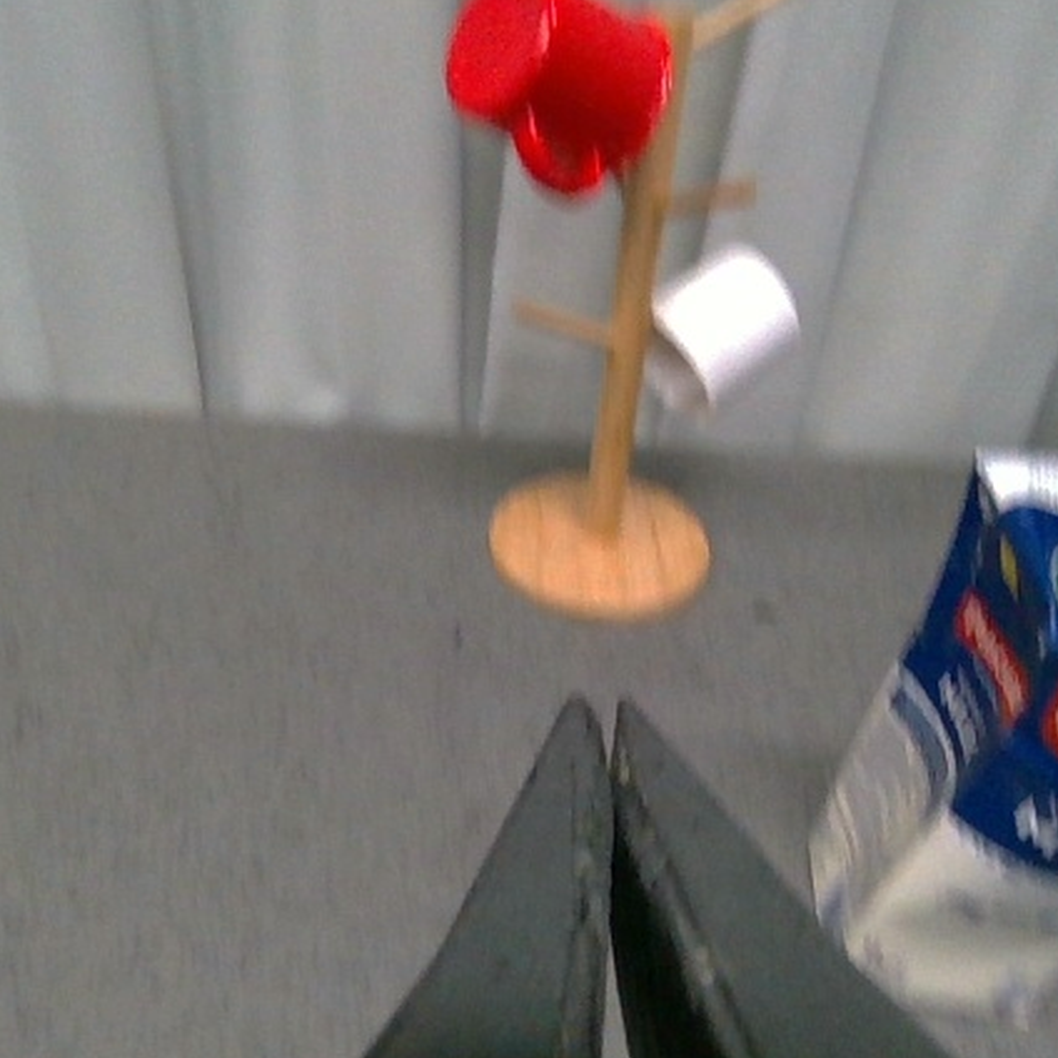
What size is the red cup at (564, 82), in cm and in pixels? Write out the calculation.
Real size ≈ 9.3 cm
Edge pixels: (458, 22), (651, 131)
Size in the image = √((651 − 458)² + (131 − 22)²) = 222 px
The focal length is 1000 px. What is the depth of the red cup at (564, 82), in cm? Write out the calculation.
Distance from the camera = focal length × real size ÷ size in the image = 1000 × 9.3 ÷ 222 = 41.9 cm
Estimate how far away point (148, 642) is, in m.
0.507
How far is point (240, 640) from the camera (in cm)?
51.3
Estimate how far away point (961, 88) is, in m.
0.570
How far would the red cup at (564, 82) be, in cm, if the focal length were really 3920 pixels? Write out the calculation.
Distance from the camera = focal length × real size ÷ size in the image = 3920 × 9.3 ÷ 222 = 164.2 cm
